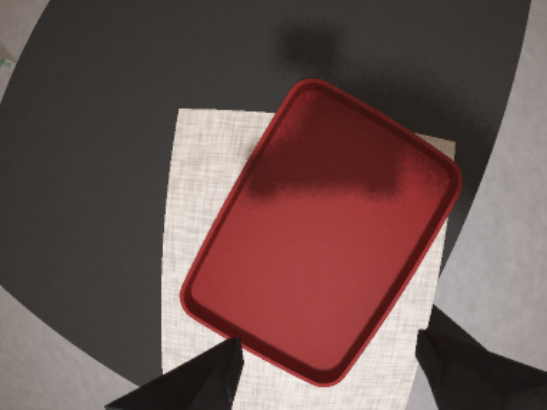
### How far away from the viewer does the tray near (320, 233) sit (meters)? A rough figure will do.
About 0.36 m.

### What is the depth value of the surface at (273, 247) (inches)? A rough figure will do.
Approximately 15 in.

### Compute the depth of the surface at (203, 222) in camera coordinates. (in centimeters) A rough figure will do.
Roughly 38 cm from the viewpoint.

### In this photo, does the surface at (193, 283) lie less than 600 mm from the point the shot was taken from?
yes

